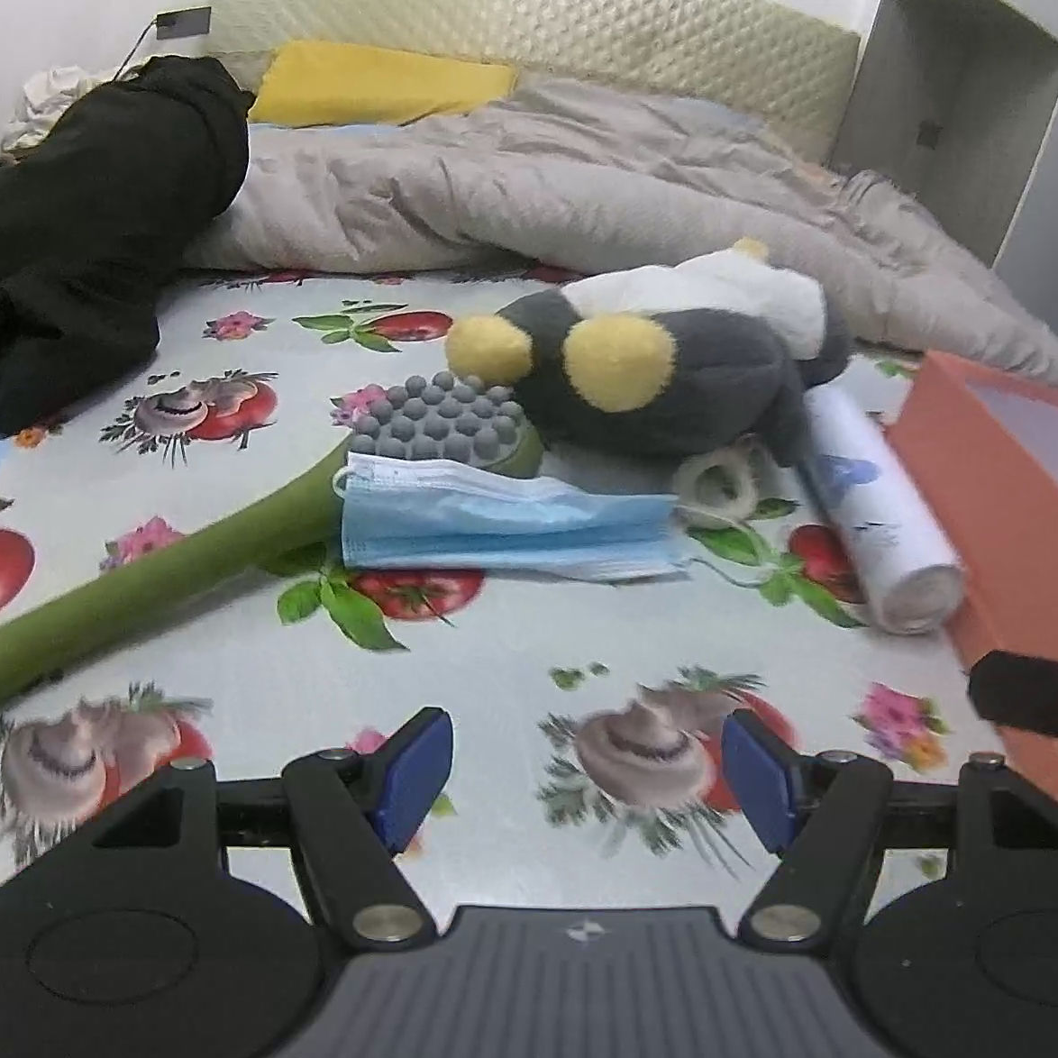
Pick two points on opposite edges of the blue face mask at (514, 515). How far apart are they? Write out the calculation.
Actual size ≈ 4.7 cm
Endpoints: (511, 573), (516, 478)
Size in the image = √((516 - 511)² + (573 - 478)²) = 95 px
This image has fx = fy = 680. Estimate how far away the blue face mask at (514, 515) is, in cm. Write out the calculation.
Distance from the camera = focal length × actual size / size in the image = 680 × 4.7 / 95 = 33.6 cm
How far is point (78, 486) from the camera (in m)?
0.315
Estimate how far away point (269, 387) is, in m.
0.412
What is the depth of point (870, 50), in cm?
147.4
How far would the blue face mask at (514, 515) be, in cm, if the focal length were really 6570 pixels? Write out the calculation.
Distance from the camera = focal length × actual size / size in the image = 6570 × 4.7 / 95 = 325.0 cm
